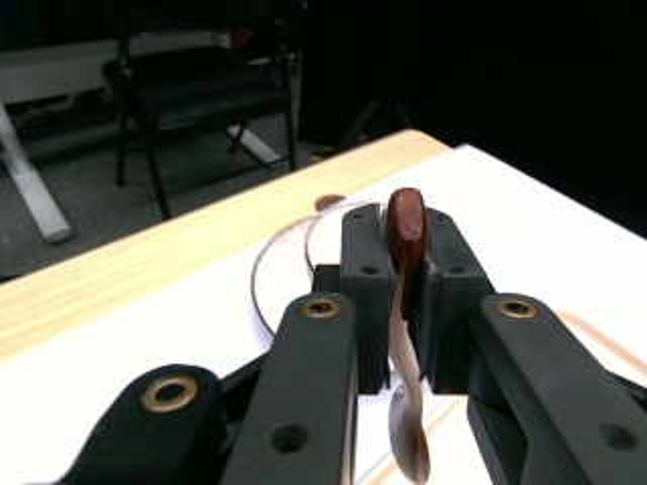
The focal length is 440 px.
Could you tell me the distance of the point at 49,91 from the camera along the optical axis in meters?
1.448

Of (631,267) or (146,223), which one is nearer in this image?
(631,267)

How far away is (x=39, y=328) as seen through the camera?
38.2cm

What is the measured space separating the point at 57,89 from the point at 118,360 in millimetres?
1430

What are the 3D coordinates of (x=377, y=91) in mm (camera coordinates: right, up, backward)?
(174, 482, -1392)

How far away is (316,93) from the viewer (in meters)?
1.638

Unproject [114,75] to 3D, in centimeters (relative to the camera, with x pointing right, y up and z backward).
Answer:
(-54.9, 44.1, -120.9)

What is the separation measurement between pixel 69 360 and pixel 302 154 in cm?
148.4

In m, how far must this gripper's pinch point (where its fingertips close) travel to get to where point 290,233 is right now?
0.306

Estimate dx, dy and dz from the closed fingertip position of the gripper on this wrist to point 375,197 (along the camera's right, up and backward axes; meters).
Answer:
(0.041, 0.056, -0.405)

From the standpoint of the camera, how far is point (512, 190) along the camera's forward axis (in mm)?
555

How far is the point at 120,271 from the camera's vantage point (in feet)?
1.425

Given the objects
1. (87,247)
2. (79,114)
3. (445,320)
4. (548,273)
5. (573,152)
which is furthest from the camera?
(79,114)

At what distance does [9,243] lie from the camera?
134.6cm

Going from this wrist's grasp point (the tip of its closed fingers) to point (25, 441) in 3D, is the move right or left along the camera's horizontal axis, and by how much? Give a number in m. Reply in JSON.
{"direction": "left", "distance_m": 0.206}

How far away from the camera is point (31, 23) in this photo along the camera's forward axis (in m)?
1.388

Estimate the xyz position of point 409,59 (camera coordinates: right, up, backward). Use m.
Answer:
(0.251, 0.531, -1.252)

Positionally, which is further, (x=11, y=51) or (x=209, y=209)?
(x=11, y=51)

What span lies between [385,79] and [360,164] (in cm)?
82.7

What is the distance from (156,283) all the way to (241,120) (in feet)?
2.845

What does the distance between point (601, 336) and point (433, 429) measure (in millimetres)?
195

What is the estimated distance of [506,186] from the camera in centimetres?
56.2

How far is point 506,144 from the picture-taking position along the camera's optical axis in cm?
109.5

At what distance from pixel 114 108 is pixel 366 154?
1.725 meters

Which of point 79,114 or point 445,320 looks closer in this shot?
point 445,320

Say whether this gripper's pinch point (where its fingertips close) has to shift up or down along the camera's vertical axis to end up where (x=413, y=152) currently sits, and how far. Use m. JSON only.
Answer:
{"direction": "up", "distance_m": 0.137}

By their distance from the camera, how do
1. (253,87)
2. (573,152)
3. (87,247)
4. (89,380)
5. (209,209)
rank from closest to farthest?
(89,380), (209,209), (573,152), (253,87), (87,247)
